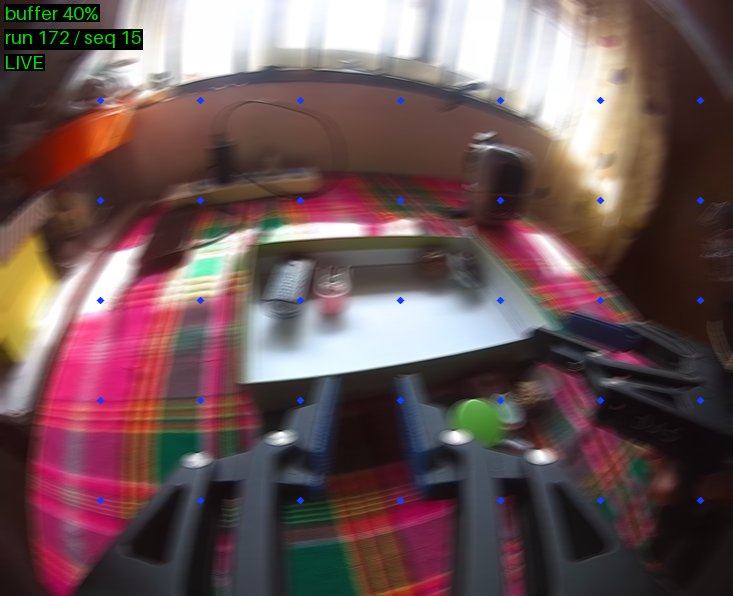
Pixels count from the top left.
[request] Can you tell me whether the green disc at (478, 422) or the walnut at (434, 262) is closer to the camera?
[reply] I'd say the green disc.
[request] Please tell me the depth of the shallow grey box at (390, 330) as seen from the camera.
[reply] The shallow grey box at (390, 330) sits about 8.9 in away.
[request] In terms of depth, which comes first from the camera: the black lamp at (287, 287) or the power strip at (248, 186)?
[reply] That would be the black lamp.
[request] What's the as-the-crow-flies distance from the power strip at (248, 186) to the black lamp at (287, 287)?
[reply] roughly 10.7 in
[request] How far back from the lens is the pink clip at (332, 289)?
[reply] Estimated at 9.5 in.
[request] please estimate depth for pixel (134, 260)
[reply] I'd say 9.5 in.
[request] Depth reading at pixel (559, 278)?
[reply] 13.2 in.
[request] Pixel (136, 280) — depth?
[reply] Roughly 9.1 in from the viewpoint.
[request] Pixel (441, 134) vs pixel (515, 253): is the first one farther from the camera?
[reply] Yes
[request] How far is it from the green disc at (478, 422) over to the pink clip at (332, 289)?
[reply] Estimated: 6.2 in.
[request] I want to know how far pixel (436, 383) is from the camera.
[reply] Approximately 7.4 in.
